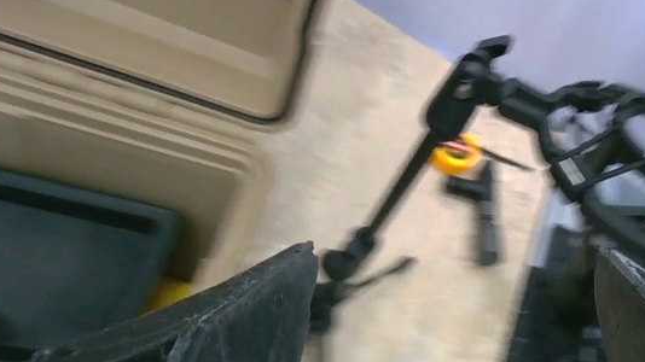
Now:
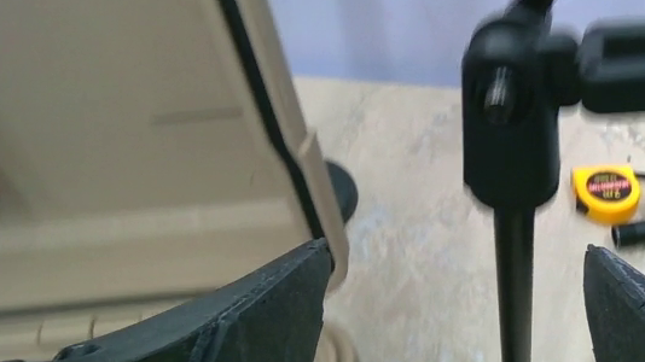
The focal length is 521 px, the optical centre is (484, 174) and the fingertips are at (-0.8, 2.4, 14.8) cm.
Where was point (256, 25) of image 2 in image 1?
out of view
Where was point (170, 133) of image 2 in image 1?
out of view
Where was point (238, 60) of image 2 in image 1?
out of view
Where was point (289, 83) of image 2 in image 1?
[330, 0]
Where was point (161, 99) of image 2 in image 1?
out of view
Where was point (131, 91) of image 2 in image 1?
out of view
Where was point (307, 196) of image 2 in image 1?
[299, 70]
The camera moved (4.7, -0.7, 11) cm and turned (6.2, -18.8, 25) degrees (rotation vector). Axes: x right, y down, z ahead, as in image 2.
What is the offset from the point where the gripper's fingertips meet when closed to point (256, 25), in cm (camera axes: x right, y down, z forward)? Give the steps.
Same point in image 1: out of view, so can't triangulate
Depth by eye ≈ 14.4 cm
Right of the camera = (x - centre x) · depth / focal length = (256 - 484) · 14.4 / 521 = -6.3 cm
Down from the camera = (y - centre y) · depth / focal length = (25 - 174) · 14.4 / 521 = -4.1 cm
Offset = (right, down, depth) - fingertips = (-6.3, -4.1, 14.4) - (-0.8, 2.4, 14.8) = (-5.5, -6.5, -0.4) cm
If I closed now, would that point be between the fingertips? no
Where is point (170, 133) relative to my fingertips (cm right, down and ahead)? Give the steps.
Same point in image 1: out of view, so can't triangulate
Depth by eye ≈ 19.7 cm
Right of the camera = (x - centre x) · depth / focal length = (170 - 484) · 19.7 / 521 = -11.9 cm
Down from the camera = (y - centre y) · depth / focal length = (133 - 174) · 19.7 / 521 = -1.6 cm
Offset = (right, down, depth) - fingertips = (-11.9, -1.6, 19.7) - (-0.8, 2.4, 14.8) = (-11.1, -4.0, 4.9) cm
If I closed now, would that point be between the fingertips? no
